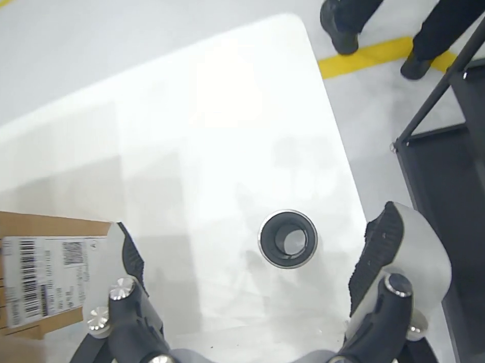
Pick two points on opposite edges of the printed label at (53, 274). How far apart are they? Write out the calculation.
Physical size ~ 7.7 cm
Edge pixels: (53, 237), (53, 314)
Size in the image = 314 - 237 = 77 px
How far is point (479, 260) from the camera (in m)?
0.726
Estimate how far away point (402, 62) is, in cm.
91.1
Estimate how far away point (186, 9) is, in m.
1.128
